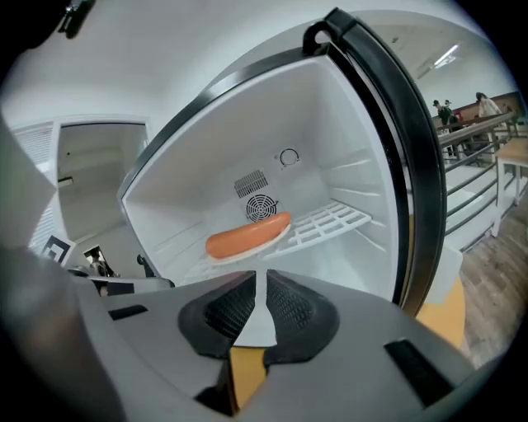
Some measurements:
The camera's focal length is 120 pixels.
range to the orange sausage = 8 in.
